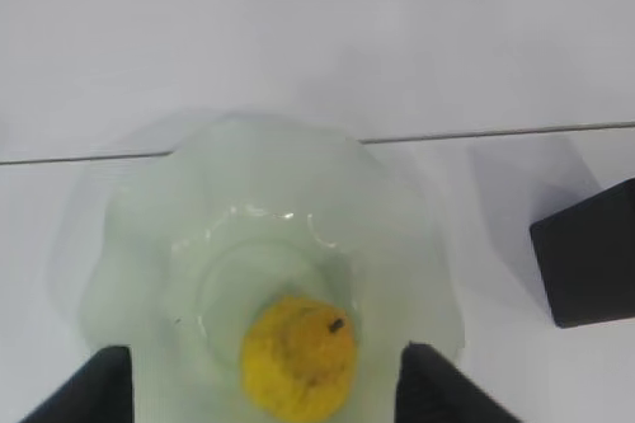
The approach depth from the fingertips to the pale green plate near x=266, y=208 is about 29 cm.
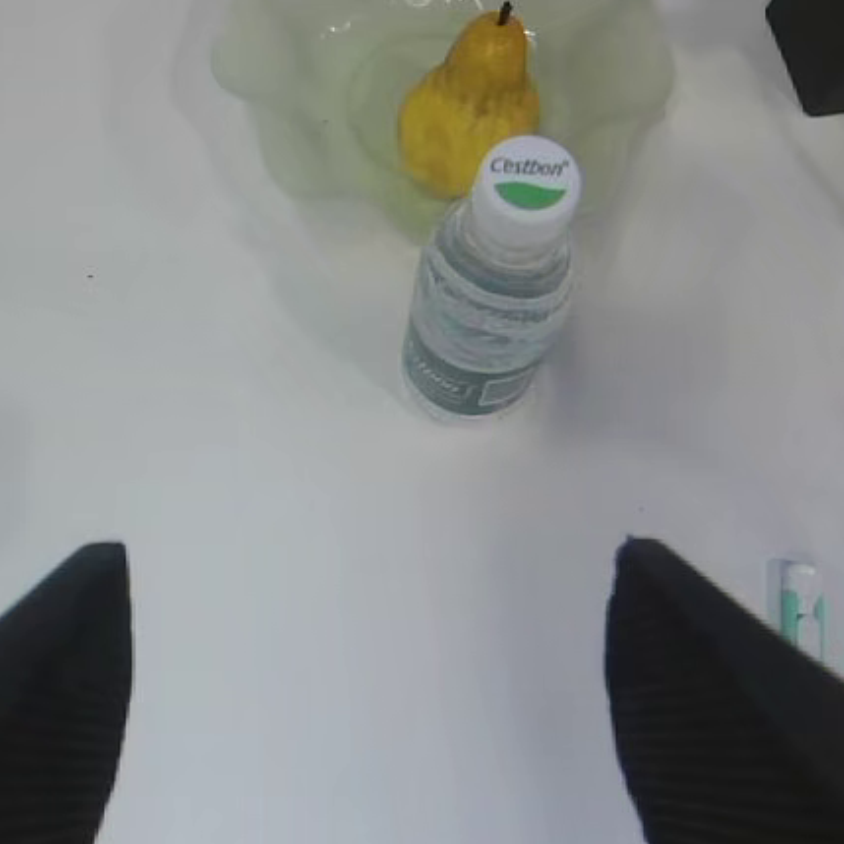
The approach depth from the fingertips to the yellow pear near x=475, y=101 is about 36 cm.
